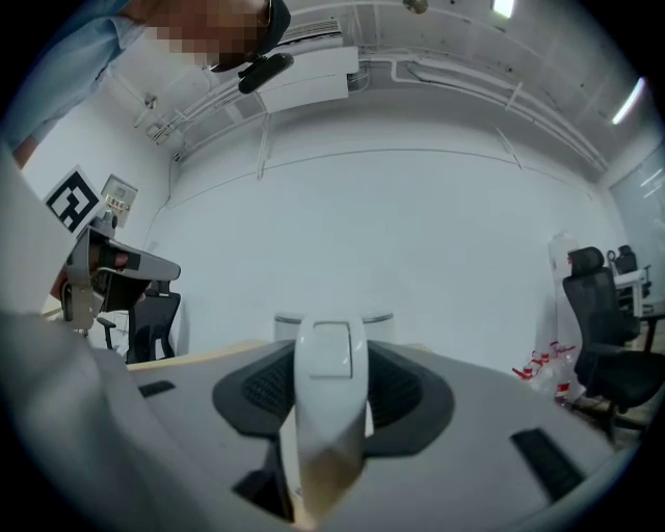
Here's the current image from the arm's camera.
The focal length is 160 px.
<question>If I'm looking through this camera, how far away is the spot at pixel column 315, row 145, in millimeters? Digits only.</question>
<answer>1094</answer>
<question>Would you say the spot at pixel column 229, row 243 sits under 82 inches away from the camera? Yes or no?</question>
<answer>Yes.</answer>
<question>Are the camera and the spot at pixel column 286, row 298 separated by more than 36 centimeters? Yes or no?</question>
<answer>Yes.</answer>
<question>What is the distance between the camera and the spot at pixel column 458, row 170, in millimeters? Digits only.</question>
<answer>851</answer>
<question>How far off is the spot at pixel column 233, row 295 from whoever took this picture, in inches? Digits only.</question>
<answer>35.9</answer>
